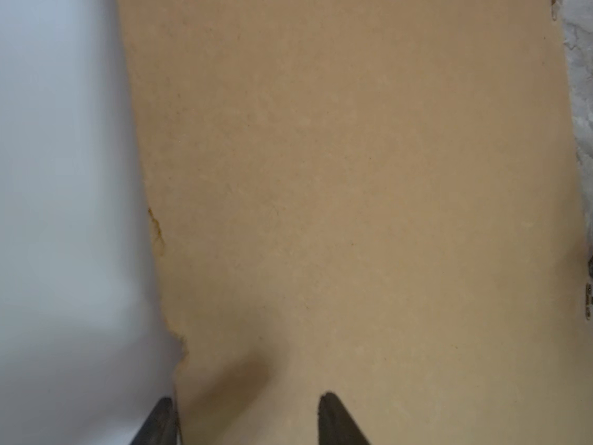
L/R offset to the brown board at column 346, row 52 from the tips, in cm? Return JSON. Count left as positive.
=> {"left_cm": -4.0}
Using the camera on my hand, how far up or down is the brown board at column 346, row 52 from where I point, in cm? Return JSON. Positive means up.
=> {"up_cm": 7.9}
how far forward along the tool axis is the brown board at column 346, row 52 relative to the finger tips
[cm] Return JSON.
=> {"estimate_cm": 8.3}
